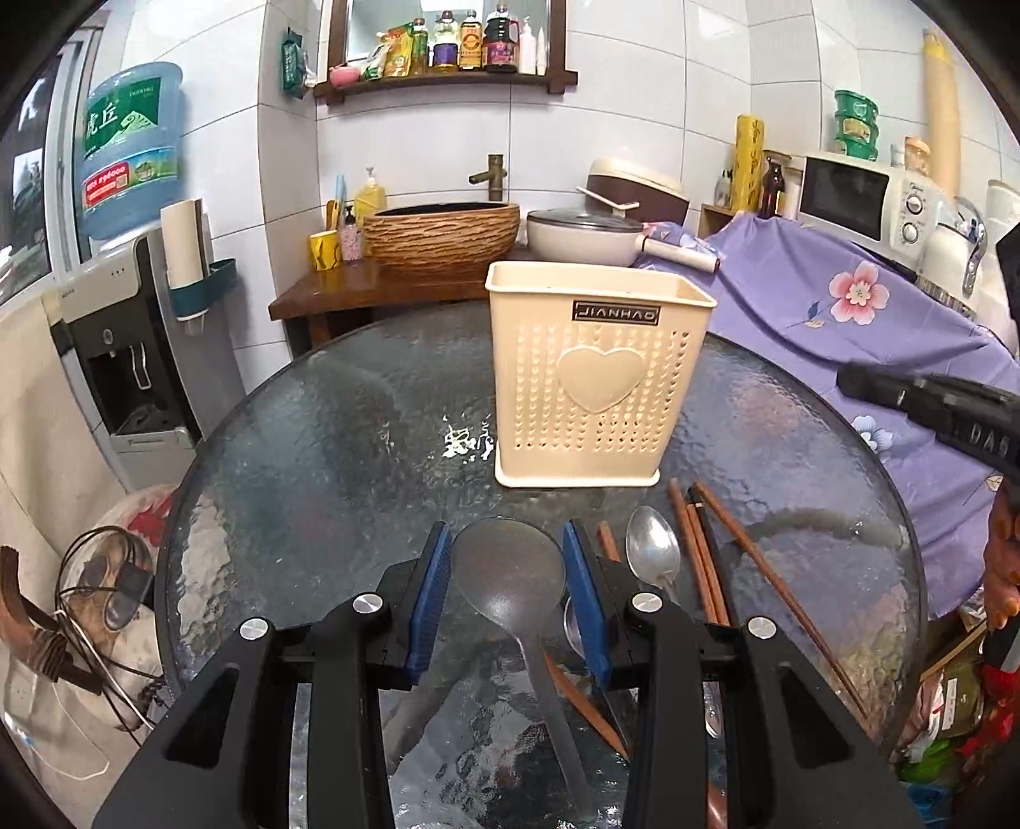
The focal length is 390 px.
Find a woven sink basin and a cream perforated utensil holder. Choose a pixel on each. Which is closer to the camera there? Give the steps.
Woven sink basin: at (472, 234), depth ≈ 74.6 cm
Cream perforated utensil holder: at (597, 349), depth ≈ 22.9 cm
Compare the depths: 22.9 < 74.6
Closer to the camera: cream perforated utensil holder
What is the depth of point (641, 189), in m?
0.856
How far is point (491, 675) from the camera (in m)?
0.183
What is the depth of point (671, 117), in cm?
91.0
